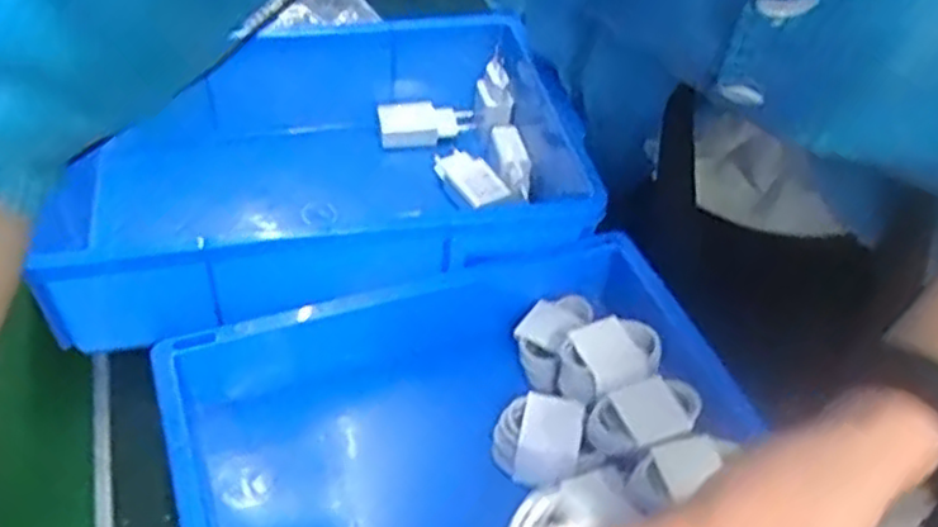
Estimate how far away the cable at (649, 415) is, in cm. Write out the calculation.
Opposite edges: (585, 434), (697, 394)
Real size ≈ 6.9 cm
Size in the image = √((697 - 585)² + (434 - 394)²) = 119 px
Focal length ≈ 870 px
Distance from the camera = focal length · real size / size in the image = 870 · 6.9 / 119 = 50.4 cm
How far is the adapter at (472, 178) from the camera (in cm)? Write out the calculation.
Opposite edges: (437, 155), (490, 203)
Real size ≈ 5.7 cm
Size in the image = √((490 - 437)² + (203 - 155)²) = 72 px
Distance from the camera = focal length · real size / size in the image = 870 · 5.7 / 72 = 68.9 cm
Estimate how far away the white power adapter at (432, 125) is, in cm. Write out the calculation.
Opposite edges: (378, 124), (473, 116)
Real size ≈ 8.1 cm
Size in the image = √((473 - 378)² + (124 - 116)²) = 95 px
Distance from the camera = focal length · real size / size in the image = 870 · 8.1 / 95 = 74.2 cm
